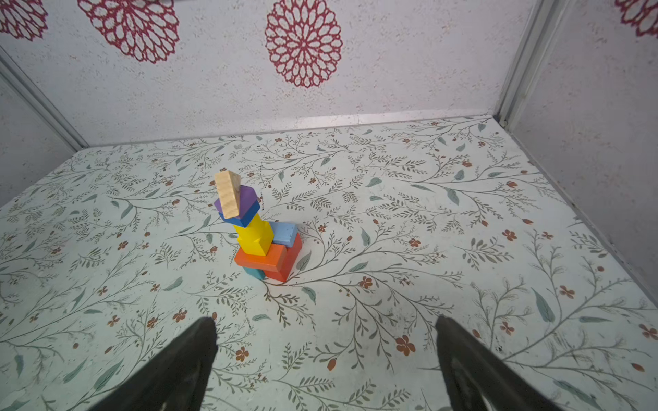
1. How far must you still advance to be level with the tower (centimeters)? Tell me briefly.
About 16.0 cm, forward only.
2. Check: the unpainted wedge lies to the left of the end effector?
yep
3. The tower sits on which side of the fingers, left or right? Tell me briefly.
Easy: left.
